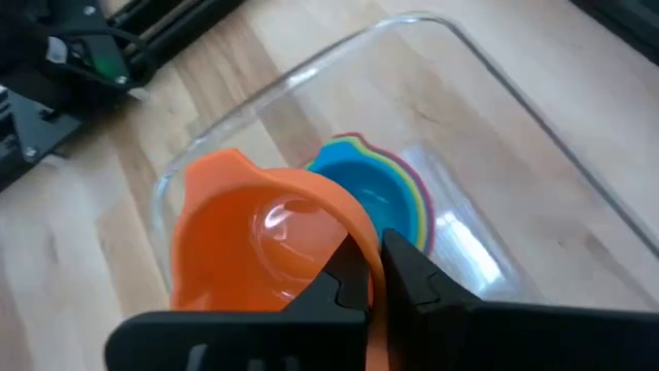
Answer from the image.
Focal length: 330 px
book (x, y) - book not found
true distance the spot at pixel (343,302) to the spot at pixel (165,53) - 333mm
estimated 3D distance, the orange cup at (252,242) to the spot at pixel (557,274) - 172mm
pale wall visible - N
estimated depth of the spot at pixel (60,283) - 287mm
